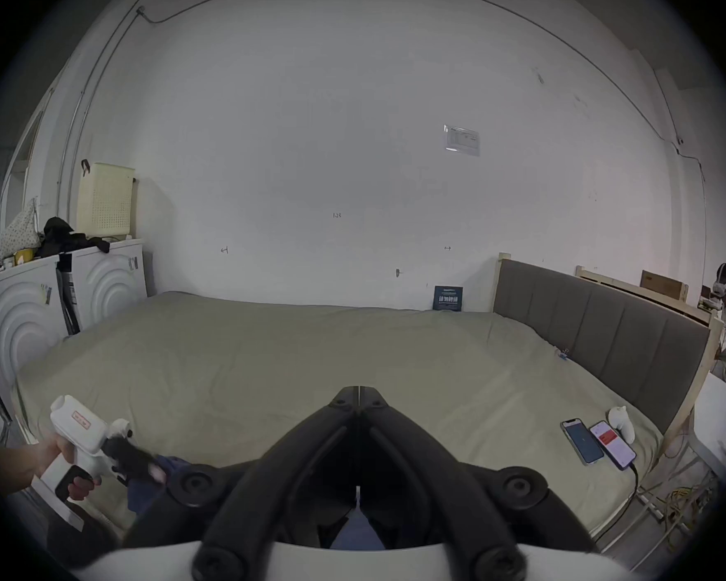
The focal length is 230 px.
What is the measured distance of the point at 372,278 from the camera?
4.035 ft

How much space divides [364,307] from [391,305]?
6.82 inches

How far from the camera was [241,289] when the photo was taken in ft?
3.985

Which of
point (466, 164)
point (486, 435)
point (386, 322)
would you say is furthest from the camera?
point (466, 164)

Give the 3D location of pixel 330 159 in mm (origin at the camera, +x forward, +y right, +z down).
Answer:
(1078, -165, -674)

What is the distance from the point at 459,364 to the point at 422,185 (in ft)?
2.986

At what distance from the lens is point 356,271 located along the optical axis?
1218 mm

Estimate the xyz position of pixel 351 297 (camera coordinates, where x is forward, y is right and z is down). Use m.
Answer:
(1.248, -0.059, 0.040)

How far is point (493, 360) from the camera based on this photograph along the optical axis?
0.668m

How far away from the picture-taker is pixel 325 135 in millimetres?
1043

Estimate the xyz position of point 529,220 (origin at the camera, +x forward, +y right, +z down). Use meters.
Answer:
(1.182, 1.037, -0.431)

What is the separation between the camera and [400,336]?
86.5 cm

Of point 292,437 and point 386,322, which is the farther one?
point 386,322

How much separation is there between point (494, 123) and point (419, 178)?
0.655m

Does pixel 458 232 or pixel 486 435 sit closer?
pixel 486 435

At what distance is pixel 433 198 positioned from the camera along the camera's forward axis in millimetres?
1146

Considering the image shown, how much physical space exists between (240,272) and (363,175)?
847 mm

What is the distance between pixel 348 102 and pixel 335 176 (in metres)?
0.444

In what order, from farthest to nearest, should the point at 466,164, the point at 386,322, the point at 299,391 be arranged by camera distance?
the point at 466,164 > the point at 386,322 > the point at 299,391

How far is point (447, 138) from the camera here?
1.063m

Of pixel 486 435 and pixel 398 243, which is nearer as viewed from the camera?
pixel 486 435

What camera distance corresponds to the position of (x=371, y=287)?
4.068 ft

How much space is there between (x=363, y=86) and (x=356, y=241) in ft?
2.952
